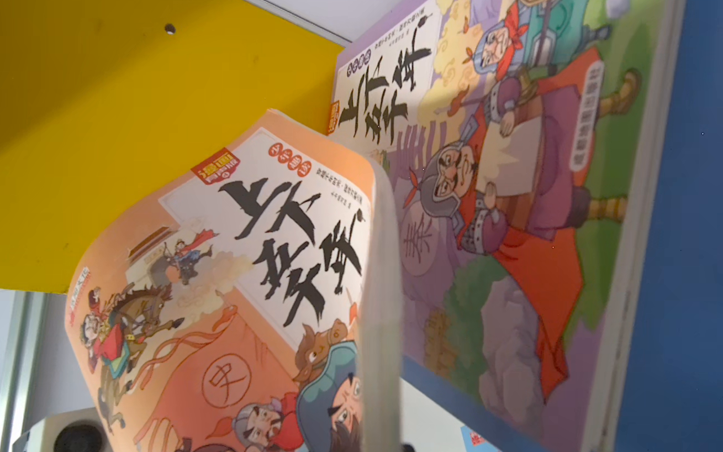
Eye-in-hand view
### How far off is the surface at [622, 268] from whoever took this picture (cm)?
around 9.3 cm

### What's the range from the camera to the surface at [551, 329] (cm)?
around 10.5 cm

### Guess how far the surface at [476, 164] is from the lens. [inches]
around 5.6 in

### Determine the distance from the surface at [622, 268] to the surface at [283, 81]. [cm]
around 25.3 cm

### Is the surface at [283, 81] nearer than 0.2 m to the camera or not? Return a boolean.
false

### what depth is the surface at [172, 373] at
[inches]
around 5.3 in

